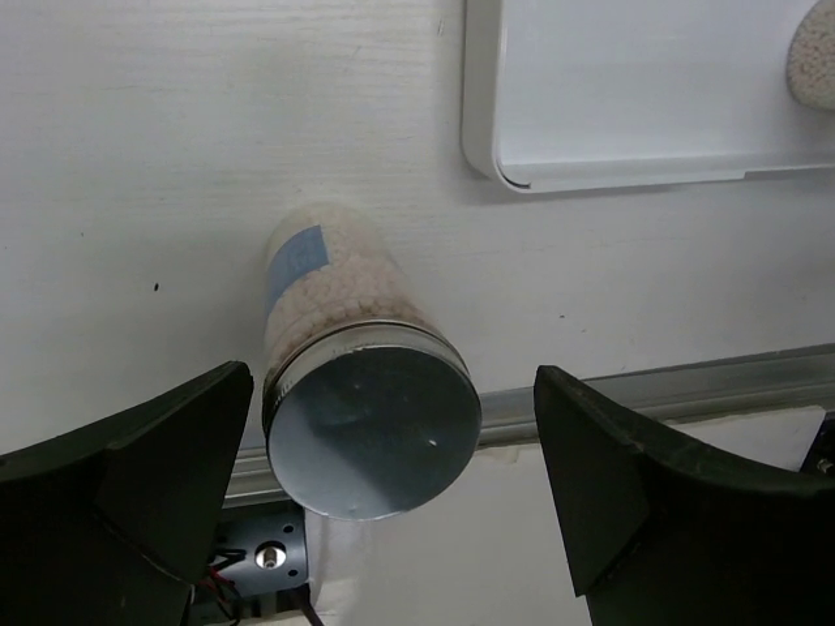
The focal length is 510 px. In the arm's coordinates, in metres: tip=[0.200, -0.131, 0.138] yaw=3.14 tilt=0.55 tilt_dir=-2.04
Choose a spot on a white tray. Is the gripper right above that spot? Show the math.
White tray: at (598, 94)
Where the gripper would land: (389, 375)
Offset right in the picture ≈ 0.137 m
Offset up in the picture ≈ 0.076 m
Picture right, in the arm's axes = (cos(yaw), sin(yaw)) = (cos(3.14), sin(3.14)) = (-1.000, 0.002)
Picture up, in the arm's axes = (-sin(yaw), cos(yaw)) = (-0.002, -1.000)
Move = offset right × picture right + offset up × picture up = 0.137 × (-1.000, 0.002) + 0.076 × (-0.002, -1.000) = (-0.137, -0.076) m
Goal = tip + move = (0.200, -0.131) + (-0.137, -0.076) = (0.063, -0.207) m
Distance to move = √((-0.137)² + (-0.076)²) = 0.157 m
Lined up (within 0.02 m)? 0.157 ≥ 0.02, so no
